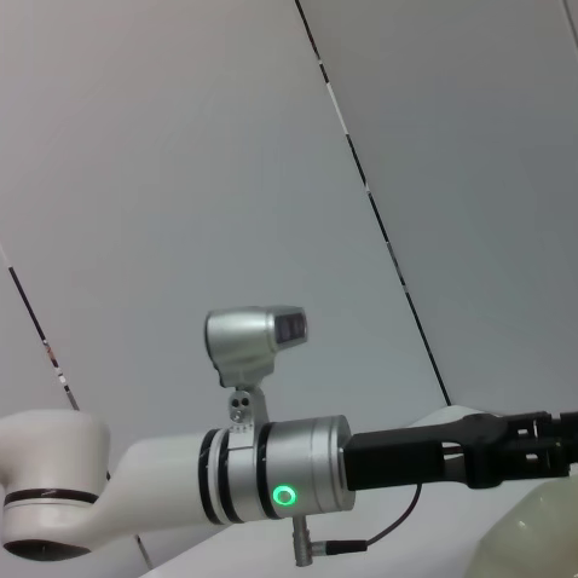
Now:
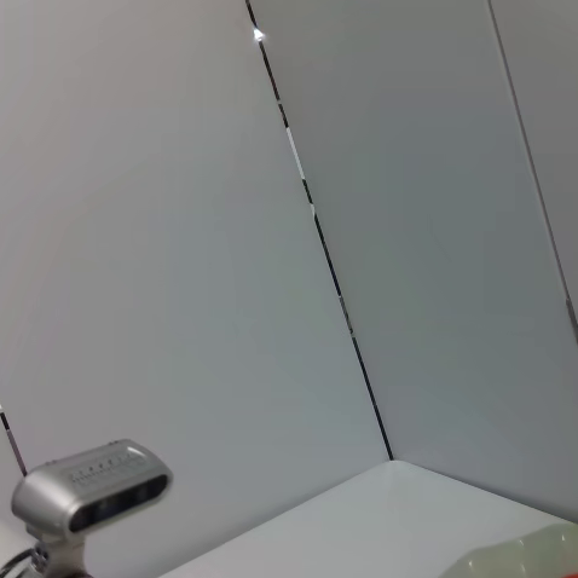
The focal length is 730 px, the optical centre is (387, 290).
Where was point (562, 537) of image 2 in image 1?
out of view
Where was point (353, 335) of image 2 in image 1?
[406, 289]
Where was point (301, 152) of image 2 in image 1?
[339, 98]
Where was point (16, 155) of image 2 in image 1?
[55, 118]
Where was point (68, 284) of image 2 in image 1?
[117, 246]
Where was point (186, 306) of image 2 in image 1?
[235, 262]
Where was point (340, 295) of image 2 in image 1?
[387, 241]
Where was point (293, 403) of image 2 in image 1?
[347, 354]
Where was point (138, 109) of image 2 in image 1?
[172, 63]
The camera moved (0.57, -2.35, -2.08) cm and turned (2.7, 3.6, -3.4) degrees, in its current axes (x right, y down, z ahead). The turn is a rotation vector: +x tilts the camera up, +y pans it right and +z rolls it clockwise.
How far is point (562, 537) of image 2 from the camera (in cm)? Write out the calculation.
Match in image 1: out of view, so can't triangulate
Estimated depth ≈ 55.0 cm
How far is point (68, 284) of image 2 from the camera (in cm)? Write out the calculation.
Match in image 1: (117, 246)
Lens distortion: small
Without the rotation = (117, 246) rotated by (-2.7, -3.6, 3.4) degrees = (66, 262)
Disparity in y = 262 - 284 = -22 px
Pixels from centre = 262 - 290 = -28 px
Depth = (focal length * move down - pixels from centre * move ahead) / disparity = (730 * (-2.35) - (-28) * (-2.08)) / (-22) = (-1715.5 - 58.24) / (-22) = -1773.74 / (-22) = 80.6 cm
